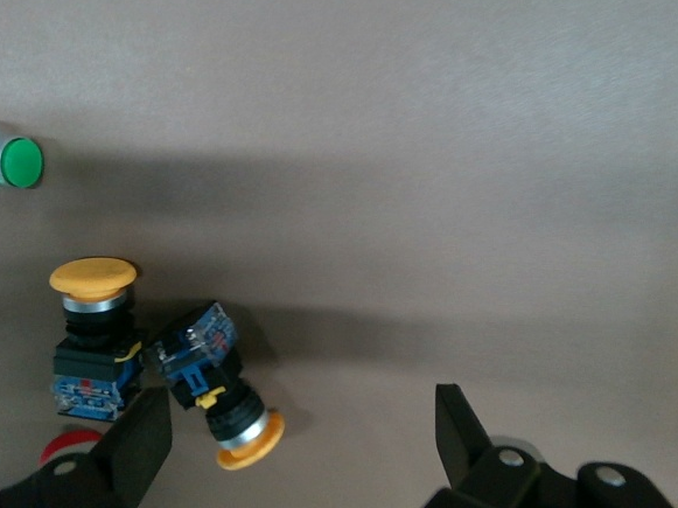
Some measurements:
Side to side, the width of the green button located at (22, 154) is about 2.0 cm.
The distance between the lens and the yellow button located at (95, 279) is 21.4 cm.
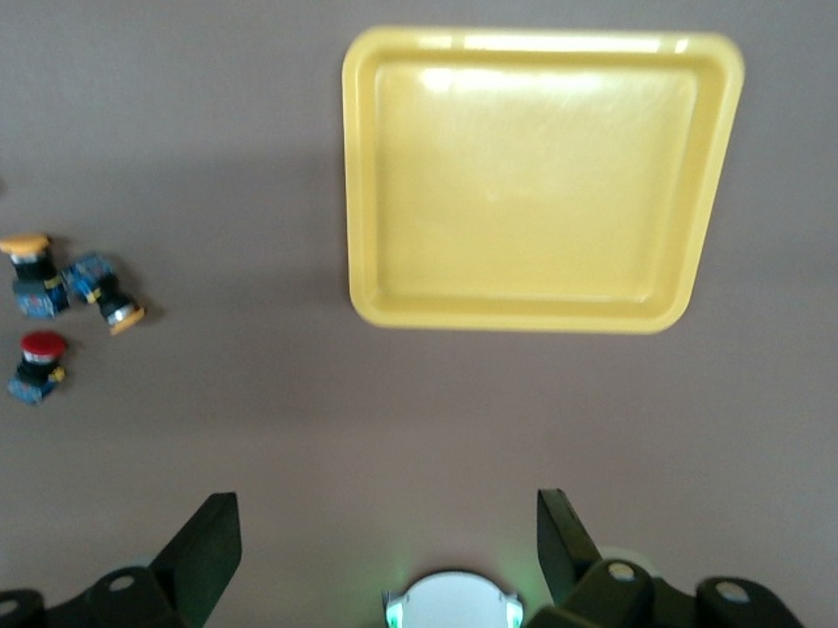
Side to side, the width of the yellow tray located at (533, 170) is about 33.2 cm.
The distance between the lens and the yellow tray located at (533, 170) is 47.1 cm.
